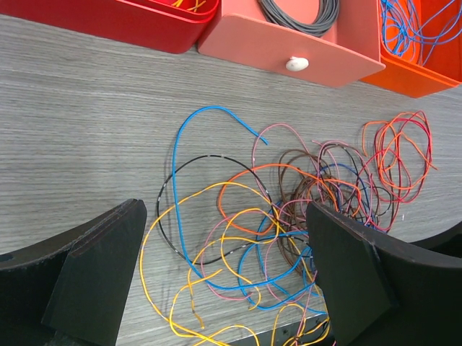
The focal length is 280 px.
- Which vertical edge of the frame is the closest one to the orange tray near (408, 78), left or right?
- Right.
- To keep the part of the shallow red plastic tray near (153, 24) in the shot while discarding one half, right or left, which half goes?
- Right.
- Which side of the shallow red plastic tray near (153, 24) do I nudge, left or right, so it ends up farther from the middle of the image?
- Right.
